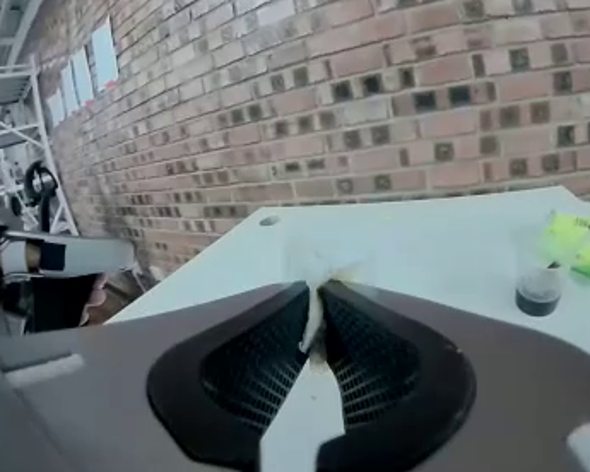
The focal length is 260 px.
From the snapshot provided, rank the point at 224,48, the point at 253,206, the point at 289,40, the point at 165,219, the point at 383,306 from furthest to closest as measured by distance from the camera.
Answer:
the point at 165,219
the point at 253,206
the point at 224,48
the point at 289,40
the point at 383,306

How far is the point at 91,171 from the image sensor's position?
50.83 inches

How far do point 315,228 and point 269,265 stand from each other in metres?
0.149

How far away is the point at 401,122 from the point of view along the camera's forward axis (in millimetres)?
503

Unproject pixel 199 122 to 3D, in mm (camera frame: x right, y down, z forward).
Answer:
(-322, -355, 756)

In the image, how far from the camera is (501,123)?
0.409m

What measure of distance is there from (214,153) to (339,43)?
518 mm

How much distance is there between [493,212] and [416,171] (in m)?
0.196

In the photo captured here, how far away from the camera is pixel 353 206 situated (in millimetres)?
638

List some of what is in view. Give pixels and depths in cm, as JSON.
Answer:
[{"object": "tabletop", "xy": [450, 245], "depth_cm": 39.6}]

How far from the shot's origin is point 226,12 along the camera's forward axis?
52.7 centimetres

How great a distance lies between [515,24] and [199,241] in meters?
1.213

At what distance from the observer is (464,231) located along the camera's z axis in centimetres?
41.1

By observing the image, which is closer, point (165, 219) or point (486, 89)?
point (486, 89)

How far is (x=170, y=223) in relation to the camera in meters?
1.092

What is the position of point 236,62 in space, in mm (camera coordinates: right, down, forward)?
(-174, -471, 595)

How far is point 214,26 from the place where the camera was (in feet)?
1.849

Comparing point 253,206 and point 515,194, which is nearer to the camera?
point 515,194
